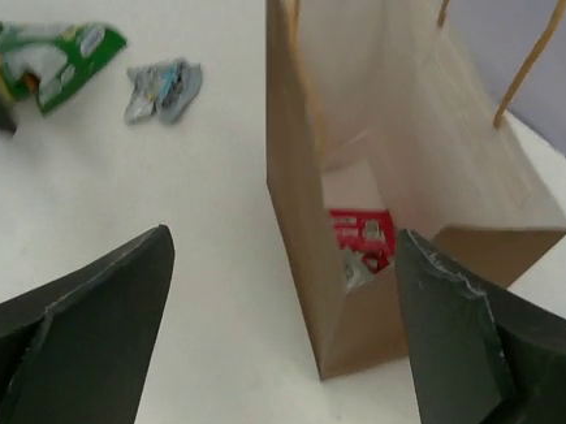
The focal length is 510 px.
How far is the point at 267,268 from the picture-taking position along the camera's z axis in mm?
498

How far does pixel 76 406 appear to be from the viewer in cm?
9.1

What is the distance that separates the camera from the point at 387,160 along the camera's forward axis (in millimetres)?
472

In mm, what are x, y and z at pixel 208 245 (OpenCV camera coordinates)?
(-73, 32, 511)

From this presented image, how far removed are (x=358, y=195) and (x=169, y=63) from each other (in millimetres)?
276

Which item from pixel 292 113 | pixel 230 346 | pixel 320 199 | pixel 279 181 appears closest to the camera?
pixel 320 199

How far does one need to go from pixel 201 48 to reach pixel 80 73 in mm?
145

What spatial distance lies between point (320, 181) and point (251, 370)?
0.271 meters

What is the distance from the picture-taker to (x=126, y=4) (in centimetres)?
67.0

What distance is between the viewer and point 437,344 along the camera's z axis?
10.6 cm

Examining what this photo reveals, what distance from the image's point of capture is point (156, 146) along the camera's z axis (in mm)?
567

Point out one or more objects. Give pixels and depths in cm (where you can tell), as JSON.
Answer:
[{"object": "open paper bag", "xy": [461, 164]}, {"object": "red packet", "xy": [359, 230], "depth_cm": 48.1}, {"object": "green packet", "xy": [64, 59], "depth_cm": 57.2}]

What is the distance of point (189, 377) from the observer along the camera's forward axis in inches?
17.96

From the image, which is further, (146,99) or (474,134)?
(146,99)

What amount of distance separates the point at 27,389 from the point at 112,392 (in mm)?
34

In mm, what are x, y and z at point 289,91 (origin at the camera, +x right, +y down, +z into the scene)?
(4, -70, 293)

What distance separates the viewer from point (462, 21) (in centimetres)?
54.9

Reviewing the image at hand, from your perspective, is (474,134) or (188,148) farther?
(188,148)
